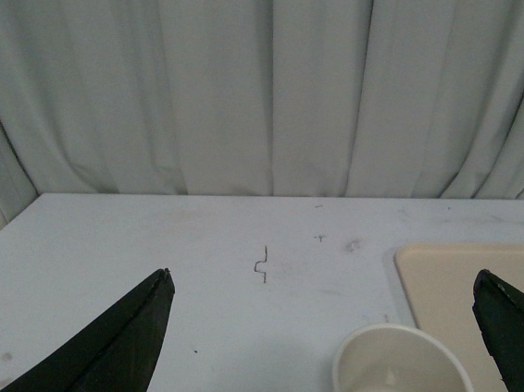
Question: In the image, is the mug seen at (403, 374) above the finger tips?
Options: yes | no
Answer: no

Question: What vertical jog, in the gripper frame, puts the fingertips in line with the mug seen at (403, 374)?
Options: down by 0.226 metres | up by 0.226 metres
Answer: down by 0.226 metres

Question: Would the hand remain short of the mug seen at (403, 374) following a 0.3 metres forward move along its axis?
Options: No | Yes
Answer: No

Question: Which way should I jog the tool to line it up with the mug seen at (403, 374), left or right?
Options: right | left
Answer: right

